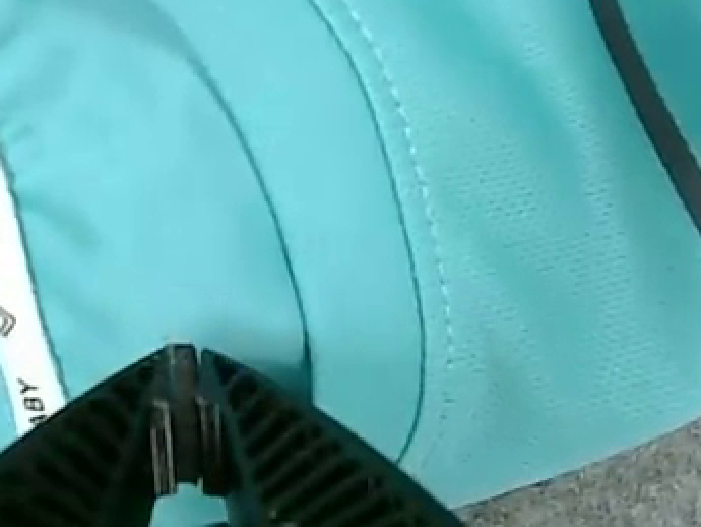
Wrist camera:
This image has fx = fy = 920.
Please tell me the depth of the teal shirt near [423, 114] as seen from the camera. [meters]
Looks like 0.145m.

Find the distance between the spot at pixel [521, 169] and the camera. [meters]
That's 0.150m.

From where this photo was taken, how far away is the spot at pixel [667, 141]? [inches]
Somewhere near 6.1in.

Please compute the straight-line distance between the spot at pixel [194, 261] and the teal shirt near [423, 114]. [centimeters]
Estimated: 4.3cm.

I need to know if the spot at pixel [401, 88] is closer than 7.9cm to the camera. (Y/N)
N

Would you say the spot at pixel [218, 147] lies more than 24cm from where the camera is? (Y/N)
N

